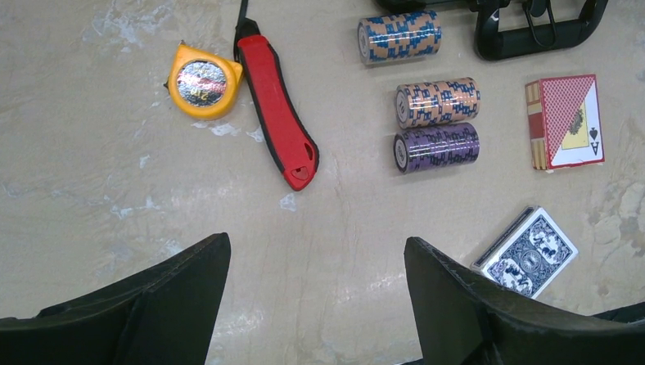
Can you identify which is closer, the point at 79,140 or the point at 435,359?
the point at 435,359

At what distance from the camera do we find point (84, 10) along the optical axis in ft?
1.02

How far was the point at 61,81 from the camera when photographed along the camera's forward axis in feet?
1.01

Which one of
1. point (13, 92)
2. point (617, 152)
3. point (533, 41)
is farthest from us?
point (617, 152)

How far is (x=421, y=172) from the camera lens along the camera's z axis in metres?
0.35

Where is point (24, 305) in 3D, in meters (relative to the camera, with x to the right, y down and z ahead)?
(-0.256, 0.106, 0.309)

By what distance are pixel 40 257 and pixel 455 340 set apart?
35.6 cm

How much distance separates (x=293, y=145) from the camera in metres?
0.31

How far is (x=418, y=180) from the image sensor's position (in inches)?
13.65

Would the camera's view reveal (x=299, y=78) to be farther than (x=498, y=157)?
No

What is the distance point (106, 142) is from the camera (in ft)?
1.03

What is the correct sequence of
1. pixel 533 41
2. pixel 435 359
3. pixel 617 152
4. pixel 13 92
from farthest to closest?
pixel 617 152, pixel 533 41, pixel 13 92, pixel 435 359

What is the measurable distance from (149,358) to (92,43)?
322 millimetres

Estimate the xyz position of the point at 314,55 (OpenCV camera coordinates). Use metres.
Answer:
(-0.007, -0.120, 0.333)

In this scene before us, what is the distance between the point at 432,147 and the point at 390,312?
166 millimetres

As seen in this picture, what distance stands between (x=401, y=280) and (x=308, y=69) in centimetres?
22.3

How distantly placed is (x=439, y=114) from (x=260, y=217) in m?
0.19

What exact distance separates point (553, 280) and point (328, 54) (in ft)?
1.09

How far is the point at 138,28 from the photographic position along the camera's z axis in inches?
12.41

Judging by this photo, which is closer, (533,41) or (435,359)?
(435,359)

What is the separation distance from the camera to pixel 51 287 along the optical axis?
1.020 feet

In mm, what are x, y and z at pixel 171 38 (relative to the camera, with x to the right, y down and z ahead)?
(-135, -128, 318)

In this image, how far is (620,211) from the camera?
1.225 feet
